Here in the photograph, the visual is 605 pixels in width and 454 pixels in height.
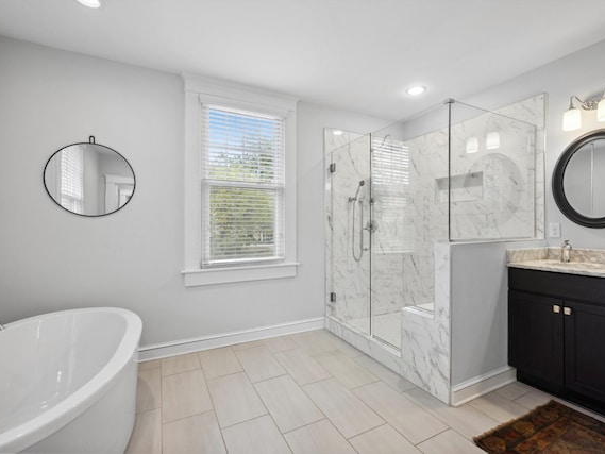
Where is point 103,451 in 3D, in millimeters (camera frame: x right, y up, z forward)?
(-840, -951, 1276)

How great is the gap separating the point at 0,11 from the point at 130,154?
42.4 inches

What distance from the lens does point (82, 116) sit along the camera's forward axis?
240 cm

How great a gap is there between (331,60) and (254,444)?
2727mm

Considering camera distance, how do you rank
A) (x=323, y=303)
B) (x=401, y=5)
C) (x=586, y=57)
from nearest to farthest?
(x=401, y=5) < (x=586, y=57) < (x=323, y=303)

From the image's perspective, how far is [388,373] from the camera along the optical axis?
2.31 meters

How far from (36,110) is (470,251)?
335 centimetres

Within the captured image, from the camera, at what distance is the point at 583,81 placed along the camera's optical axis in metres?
2.20

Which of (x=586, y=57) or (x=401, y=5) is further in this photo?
(x=586, y=57)

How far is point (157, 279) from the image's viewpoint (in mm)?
2645

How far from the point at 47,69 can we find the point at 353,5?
7.62 feet

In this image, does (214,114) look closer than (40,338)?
No

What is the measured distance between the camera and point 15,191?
2.23m

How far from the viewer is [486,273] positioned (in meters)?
2.10

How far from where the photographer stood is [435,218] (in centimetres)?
267

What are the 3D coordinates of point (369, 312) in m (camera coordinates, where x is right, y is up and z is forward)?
(0.66, -0.83, 2.84)

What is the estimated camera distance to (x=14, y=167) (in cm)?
222

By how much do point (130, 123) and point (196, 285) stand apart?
4.95 feet

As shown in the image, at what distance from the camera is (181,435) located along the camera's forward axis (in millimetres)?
1678

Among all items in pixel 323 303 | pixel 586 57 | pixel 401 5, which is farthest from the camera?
pixel 323 303

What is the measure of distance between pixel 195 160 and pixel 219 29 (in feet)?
3.57

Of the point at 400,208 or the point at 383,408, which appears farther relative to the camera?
the point at 400,208

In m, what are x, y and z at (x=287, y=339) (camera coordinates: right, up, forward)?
(-0.15, -1.15, 3.01)
